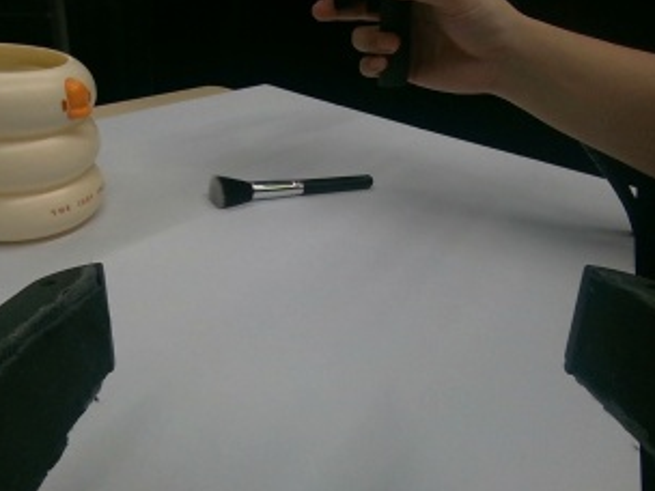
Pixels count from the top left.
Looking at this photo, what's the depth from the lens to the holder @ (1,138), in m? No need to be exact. 0.24m
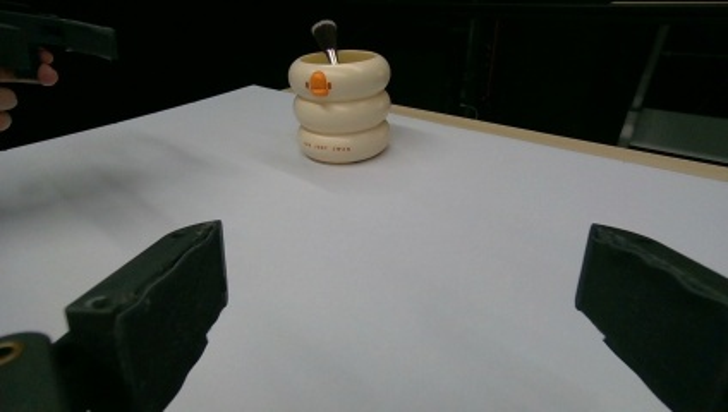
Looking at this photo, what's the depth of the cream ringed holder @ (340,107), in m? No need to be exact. 0.36m
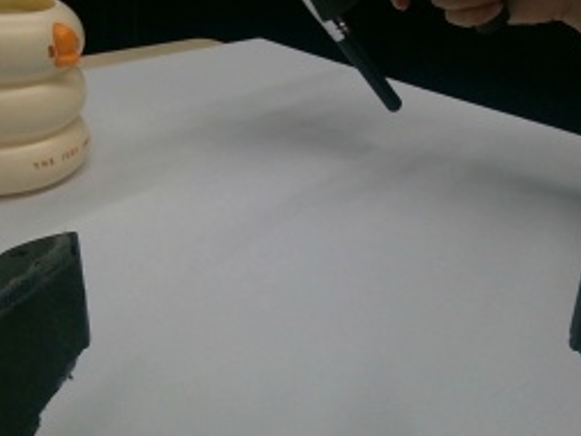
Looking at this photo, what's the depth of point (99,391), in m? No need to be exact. 0.19m
